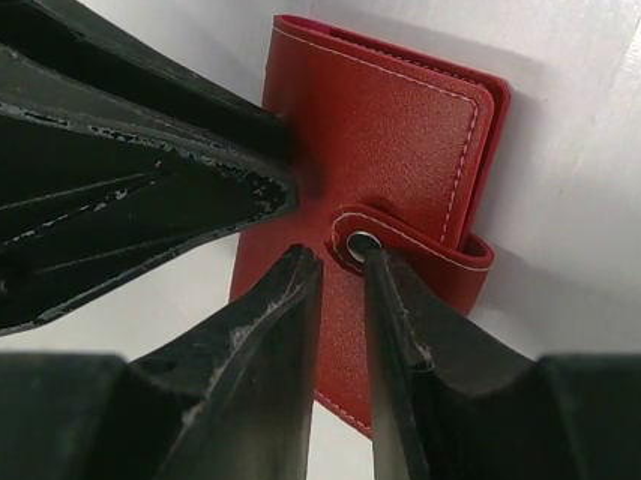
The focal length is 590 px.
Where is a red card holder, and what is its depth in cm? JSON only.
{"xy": [397, 126], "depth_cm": 14.5}
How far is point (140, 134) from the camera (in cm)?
12.7
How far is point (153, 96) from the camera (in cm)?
15.2
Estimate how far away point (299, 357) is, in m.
0.100
